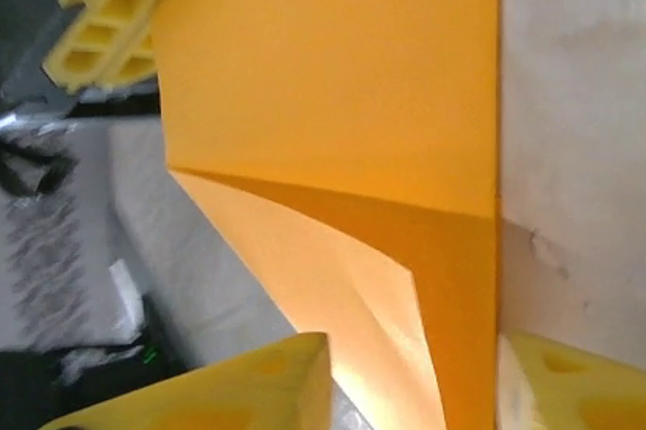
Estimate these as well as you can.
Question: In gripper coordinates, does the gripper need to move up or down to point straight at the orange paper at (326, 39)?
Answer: Up.

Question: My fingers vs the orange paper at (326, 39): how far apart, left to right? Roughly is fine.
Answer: 2 cm to the left.

